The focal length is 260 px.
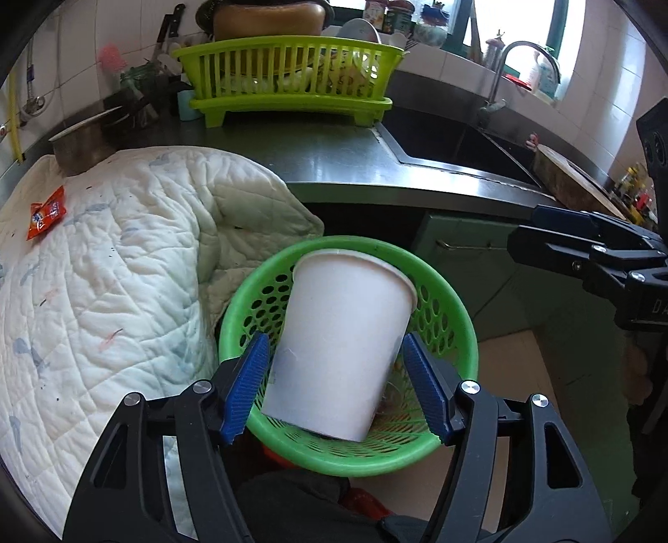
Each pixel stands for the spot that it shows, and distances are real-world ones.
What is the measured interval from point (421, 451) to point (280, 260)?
0.249 m

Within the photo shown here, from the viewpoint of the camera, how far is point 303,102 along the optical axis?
38.8cm

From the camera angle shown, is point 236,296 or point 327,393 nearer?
point 327,393

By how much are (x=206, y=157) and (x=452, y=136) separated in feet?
2.480

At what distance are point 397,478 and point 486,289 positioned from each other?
0.706 m

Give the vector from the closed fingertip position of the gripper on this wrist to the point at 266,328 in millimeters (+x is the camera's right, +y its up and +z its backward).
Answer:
(-90, -42, -191)

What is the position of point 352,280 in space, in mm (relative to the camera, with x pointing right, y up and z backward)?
(7, -5, -119)

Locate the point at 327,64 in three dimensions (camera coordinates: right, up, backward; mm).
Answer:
(-16, 358, -342)

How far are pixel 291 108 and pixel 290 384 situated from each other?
1.562ft

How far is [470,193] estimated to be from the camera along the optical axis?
34.4 centimetres

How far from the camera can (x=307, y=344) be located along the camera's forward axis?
10.3 centimetres

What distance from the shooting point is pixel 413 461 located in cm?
16.7

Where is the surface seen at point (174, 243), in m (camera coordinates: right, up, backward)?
(-0.154, 0.025, -0.210)

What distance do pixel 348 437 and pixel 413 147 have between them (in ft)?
2.696

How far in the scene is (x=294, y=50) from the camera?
310 millimetres

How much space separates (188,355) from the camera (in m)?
0.213

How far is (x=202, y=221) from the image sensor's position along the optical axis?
10.27 inches

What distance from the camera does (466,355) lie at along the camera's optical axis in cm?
24.3

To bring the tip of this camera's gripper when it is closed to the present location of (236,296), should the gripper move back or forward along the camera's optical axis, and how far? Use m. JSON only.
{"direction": "forward", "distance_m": 0.121}

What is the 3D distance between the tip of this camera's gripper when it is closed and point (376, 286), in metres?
0.035

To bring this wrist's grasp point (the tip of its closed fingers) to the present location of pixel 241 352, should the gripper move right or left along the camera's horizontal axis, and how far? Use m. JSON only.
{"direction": "left", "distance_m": 0.095}

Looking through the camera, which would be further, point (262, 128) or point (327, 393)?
point (262, 128)

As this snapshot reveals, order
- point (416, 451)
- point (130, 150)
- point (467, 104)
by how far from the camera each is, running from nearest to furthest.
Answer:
1. point (416, 451)
2. point (130, 150)
3. point (467, 104)

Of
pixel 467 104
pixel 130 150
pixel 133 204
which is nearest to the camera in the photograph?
pixel 133 204

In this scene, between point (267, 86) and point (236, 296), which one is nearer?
point (236, 296)

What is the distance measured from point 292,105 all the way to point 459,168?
32.5cm

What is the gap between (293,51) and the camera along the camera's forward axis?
1.021ft
